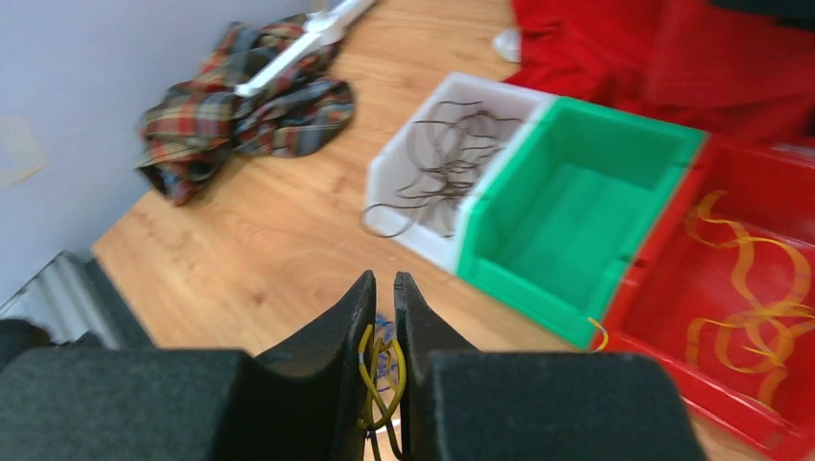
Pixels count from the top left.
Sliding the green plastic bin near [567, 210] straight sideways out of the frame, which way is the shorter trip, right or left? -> right
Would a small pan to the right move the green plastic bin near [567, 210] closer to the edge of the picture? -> no
